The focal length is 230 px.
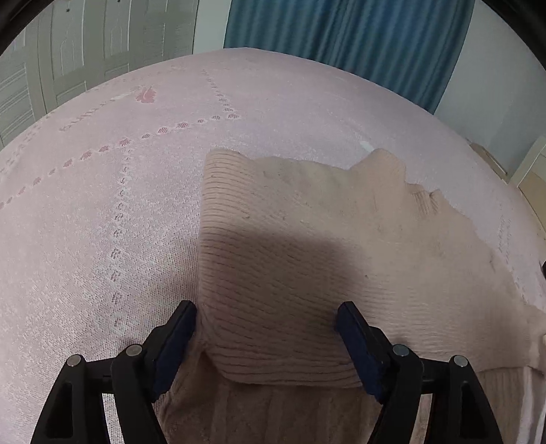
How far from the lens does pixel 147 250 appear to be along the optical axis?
12.7 cm

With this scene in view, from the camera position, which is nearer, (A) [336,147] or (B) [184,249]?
(B) [184,249]

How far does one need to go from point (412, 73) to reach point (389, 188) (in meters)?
1.882

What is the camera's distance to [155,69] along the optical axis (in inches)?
18.03

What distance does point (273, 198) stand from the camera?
147mm

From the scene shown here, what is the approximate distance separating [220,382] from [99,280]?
0.093 meters

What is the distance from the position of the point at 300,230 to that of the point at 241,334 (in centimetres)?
7.1

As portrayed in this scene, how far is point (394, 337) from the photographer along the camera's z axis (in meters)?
0.107

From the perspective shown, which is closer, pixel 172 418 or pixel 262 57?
pixel 172 418

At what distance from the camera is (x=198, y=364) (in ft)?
0.271

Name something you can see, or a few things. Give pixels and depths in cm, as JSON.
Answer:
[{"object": "pink bedspread", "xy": [86, 210], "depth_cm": 13.5}, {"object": "beige knit sweater", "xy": [308, 247], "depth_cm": 13.2}]

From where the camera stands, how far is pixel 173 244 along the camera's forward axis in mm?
134

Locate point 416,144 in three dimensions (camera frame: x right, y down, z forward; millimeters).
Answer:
(310, -174, 405)

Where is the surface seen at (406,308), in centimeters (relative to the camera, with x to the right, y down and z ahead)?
(8.7, 5.4, 12.3)

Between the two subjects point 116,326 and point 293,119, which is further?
point 293,119

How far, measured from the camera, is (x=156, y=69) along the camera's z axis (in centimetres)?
45.2

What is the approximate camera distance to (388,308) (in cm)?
12.2

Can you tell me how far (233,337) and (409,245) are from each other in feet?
0.497
